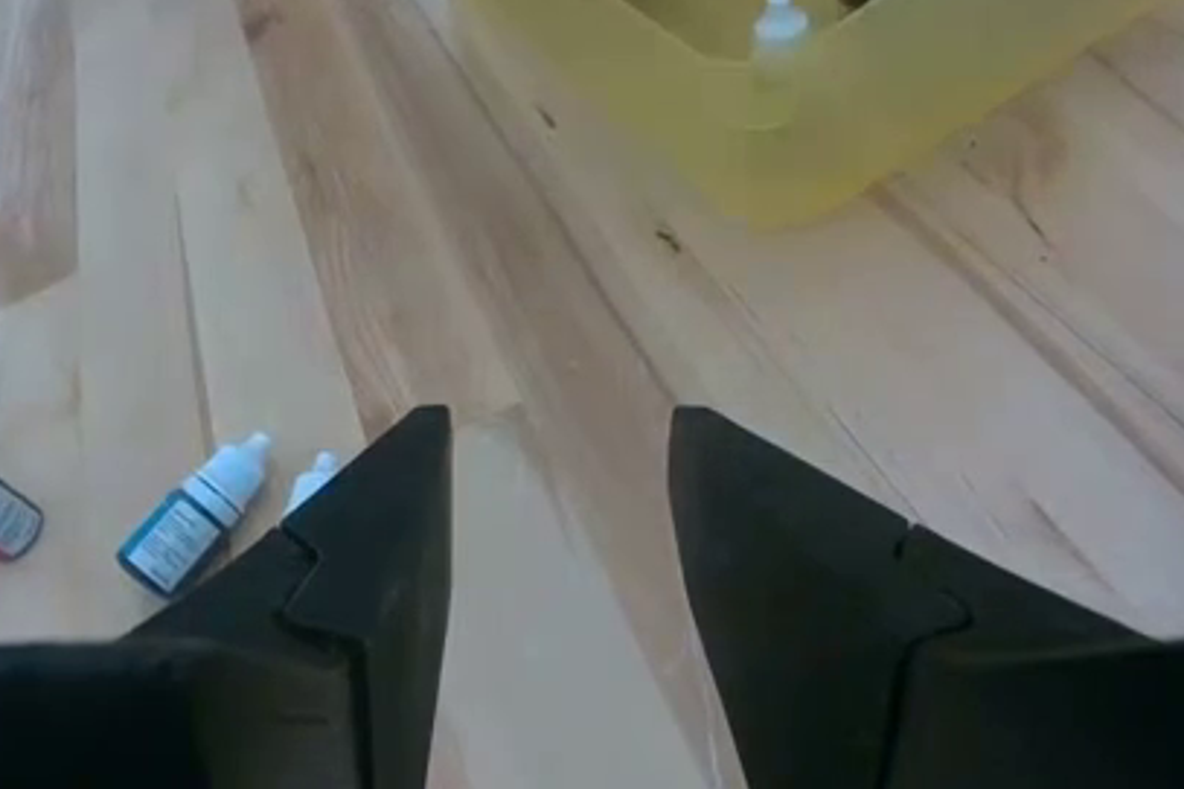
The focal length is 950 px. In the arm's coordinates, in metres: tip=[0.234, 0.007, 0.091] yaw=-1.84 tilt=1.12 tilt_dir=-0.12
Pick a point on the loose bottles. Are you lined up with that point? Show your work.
Loose bottles: at (193, 513)
Where the gripper would land if lowered straight down: (685, 734)
Gap right in the image ≈ -0.117 m
Gap up in the image ≈ 0.059 m
Image right, in the arm's axes = (cos(yaw), sin(yaw)) = (cos(-1.84), sin(-1.84)) = (-0.266, -0.964)
Image up, in the arm's axes = (-sin(yaw), cos(yaw)) = (0.964, -0.266)
Move = gap right · image right + gap up · image up = -0.117 · (-0.266, -0.964) + 0.059 · (0.964, -0.266) = (0.088, 0.097) m
New position = tip + move = (0.234, 0.007) + (0.088, 0.097) = (0.322, 0.104) m
Length of the move = √(0.088² + 0.097²) = 0.131 m
Lined up (within 0.02 m)? 0.131 ≥ 0.02, so no
